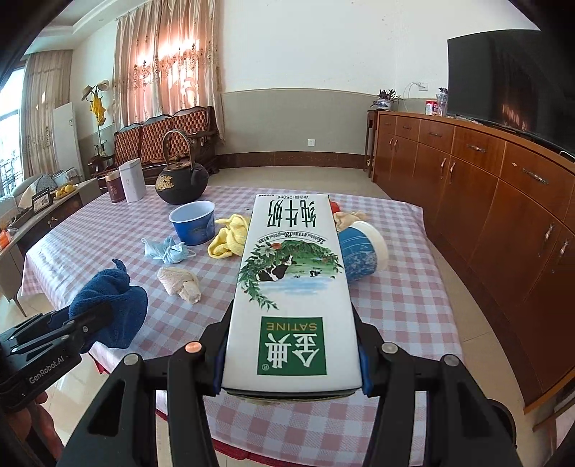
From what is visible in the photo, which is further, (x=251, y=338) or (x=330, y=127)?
(x=330, y=127)

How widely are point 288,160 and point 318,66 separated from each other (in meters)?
1.247

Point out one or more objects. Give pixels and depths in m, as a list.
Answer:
- milk carton (293, 287): 0.099 m

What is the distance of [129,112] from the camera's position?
6.685ft

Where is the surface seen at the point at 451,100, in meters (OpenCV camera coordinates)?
(1.155, -1.054, 0.977)

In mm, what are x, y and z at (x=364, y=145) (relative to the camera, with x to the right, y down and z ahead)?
(922, -1260, 2394)

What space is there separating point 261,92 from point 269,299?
2.705 metres

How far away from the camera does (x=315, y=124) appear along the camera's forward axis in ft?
7.533

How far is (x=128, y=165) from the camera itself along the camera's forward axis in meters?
0.503

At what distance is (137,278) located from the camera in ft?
0.917

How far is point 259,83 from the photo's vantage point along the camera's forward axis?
201.5cm

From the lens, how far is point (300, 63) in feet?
6.086

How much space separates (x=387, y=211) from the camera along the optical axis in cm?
45.5

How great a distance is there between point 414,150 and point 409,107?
923mm

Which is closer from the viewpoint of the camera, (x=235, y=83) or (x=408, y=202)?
(x=408, y=202)

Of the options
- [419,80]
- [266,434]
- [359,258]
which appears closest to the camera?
[266,434]

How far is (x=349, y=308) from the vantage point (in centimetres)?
9.1

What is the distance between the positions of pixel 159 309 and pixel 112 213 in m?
0.497
